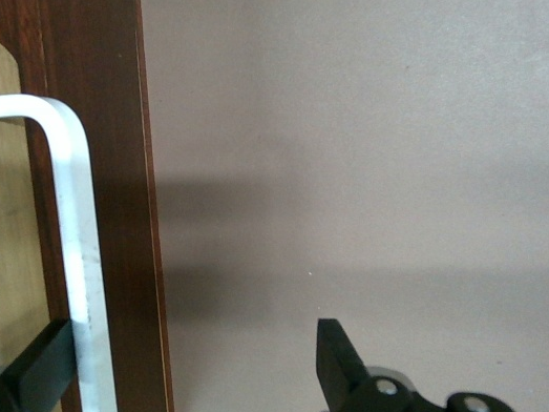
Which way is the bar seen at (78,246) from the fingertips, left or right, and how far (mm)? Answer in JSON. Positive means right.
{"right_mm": -38}
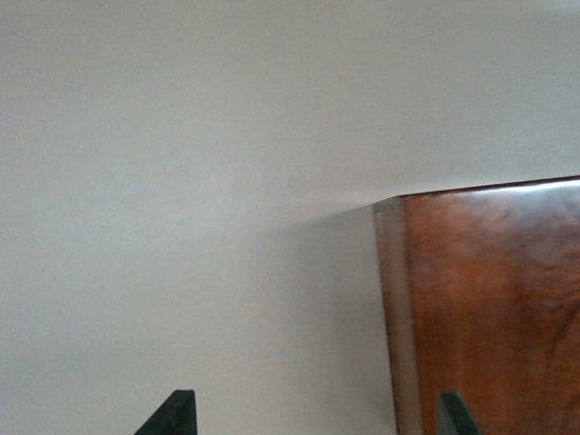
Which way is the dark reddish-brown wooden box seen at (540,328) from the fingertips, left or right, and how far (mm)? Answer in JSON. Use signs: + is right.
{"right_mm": 192}
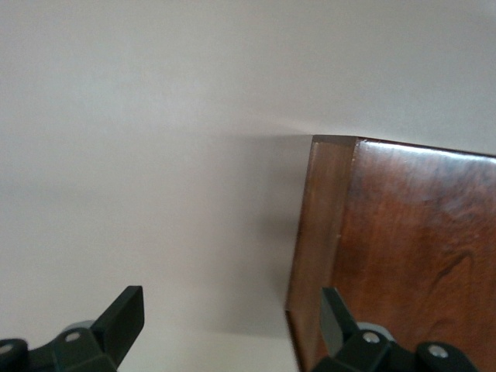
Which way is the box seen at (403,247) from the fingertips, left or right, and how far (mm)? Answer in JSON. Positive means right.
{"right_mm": 188}
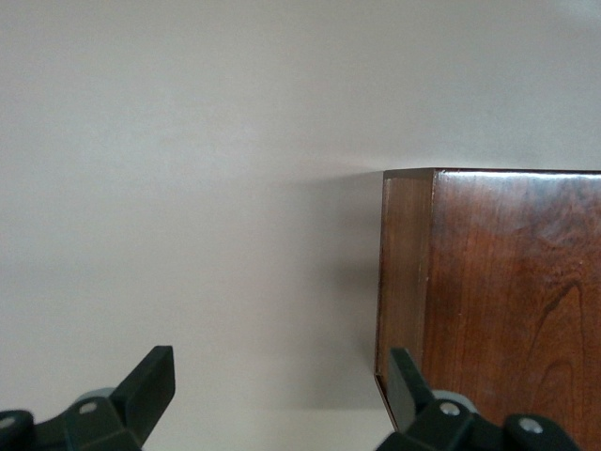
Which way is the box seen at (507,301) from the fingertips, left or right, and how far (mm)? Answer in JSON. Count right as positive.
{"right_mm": 225}
